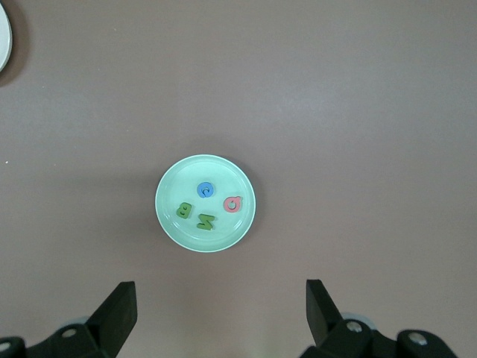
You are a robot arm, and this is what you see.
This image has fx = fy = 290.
In the photo, the mint green plate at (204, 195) is found to the left of the gripper.
The depth at the mint green plate is 58.7 cm.
